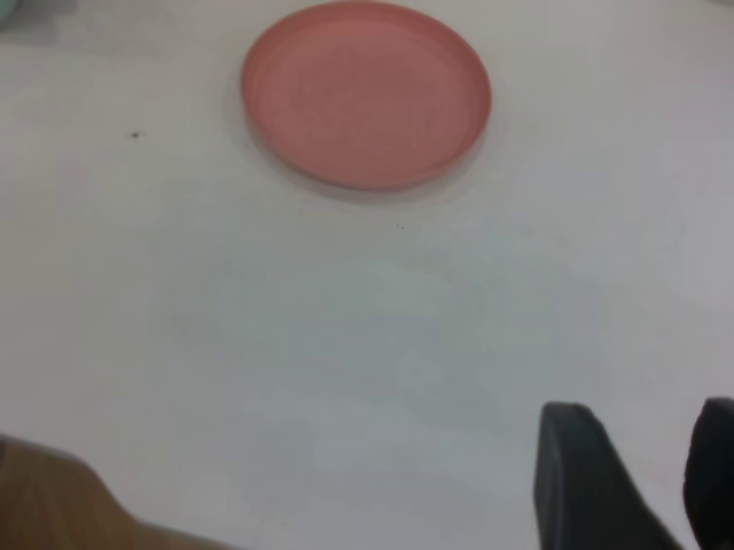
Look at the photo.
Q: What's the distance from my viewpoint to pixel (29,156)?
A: 20.9 in
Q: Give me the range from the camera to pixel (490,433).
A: 17.4 in
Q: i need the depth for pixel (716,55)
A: 25.4 in
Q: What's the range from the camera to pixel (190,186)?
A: 20.7 in
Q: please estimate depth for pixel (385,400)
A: 17.7 in
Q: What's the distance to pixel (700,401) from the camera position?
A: 18.3 in
